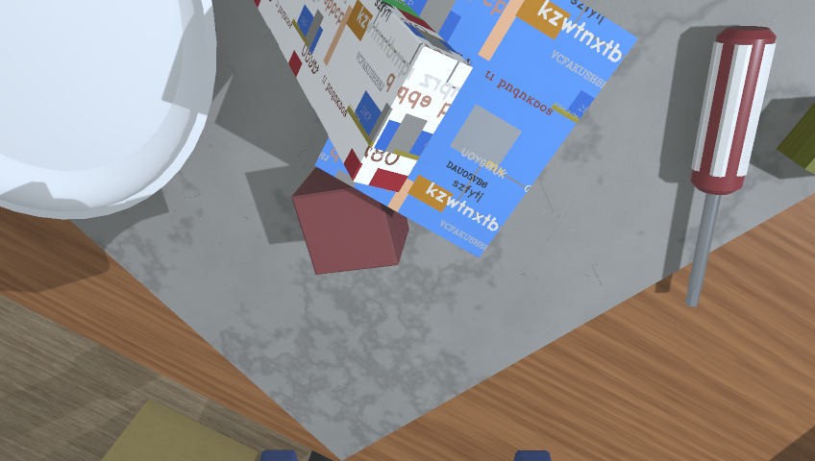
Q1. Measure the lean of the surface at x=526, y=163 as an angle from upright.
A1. 90 degrees

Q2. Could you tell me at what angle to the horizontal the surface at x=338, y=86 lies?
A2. 55 degrees

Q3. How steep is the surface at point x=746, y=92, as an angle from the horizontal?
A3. 6 degrees

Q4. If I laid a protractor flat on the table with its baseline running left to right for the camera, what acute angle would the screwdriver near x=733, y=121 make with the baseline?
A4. 87 degrees

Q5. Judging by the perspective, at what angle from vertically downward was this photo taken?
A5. 27 degrees

